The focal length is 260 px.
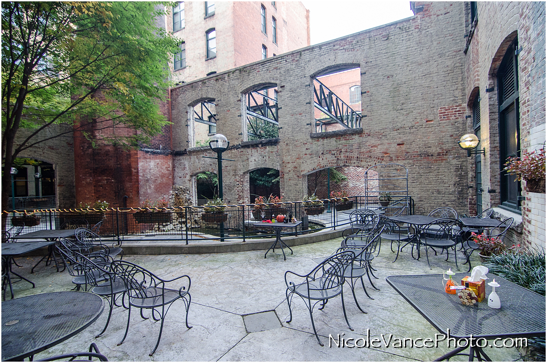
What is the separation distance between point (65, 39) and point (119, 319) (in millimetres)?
5885

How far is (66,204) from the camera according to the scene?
11234 mm

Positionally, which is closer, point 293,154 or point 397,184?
point 397,184

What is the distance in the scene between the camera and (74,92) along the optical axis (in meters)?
7.20

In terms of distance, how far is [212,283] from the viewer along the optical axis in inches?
161

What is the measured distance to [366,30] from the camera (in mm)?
8594

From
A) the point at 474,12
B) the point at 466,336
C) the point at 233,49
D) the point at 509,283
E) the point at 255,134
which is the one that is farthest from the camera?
the point at 233,49

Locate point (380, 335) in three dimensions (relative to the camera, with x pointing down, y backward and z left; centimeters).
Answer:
(161, -267, -112)

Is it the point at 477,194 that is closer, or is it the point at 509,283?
the point at 509,283

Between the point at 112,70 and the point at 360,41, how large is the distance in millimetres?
7681

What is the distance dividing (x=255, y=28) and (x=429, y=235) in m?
19.3

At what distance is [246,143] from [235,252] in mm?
6088

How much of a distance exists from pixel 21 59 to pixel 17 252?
4294 mm

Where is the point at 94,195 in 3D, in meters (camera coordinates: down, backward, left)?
(0.56, -10.28, 7.22)

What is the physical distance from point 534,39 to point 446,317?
411cm

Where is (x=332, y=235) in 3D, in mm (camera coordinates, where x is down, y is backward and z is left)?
(1464, -6949, -1617)

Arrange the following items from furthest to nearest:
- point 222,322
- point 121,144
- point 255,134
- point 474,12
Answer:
1. point 255,134
2. point 121,144
3. point 474,12
4. point 222,322

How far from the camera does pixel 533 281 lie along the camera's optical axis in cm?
270

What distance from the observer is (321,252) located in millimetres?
5715

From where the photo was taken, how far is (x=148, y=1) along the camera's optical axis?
20.7 feet

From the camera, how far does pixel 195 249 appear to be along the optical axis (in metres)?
5.79

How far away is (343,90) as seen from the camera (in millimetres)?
26344

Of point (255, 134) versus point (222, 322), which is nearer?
point (222, 322)
